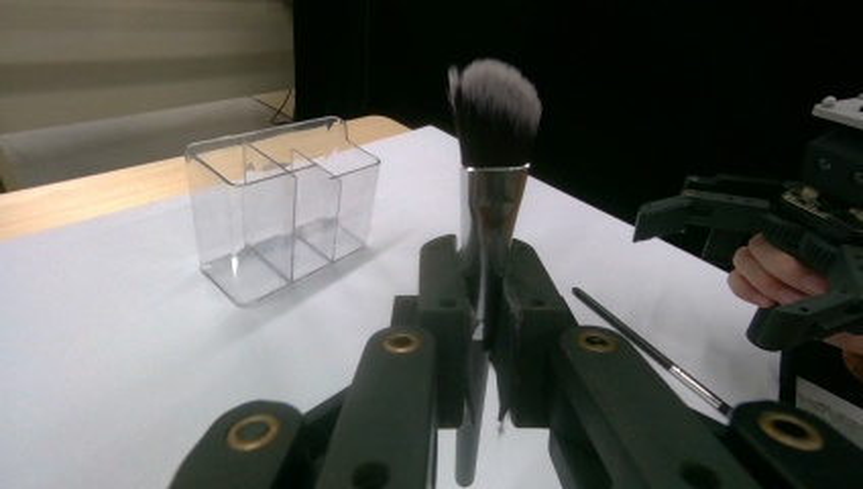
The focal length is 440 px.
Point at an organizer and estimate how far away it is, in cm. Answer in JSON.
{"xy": [283, 180], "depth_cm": 27.8}
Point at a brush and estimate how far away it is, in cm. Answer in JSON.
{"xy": [495, 104], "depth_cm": 7.1}
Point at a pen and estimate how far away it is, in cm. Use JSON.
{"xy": [721, 402], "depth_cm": 33.5}
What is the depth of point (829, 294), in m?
0.21
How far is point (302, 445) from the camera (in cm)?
5.5
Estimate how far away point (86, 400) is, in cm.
23.8
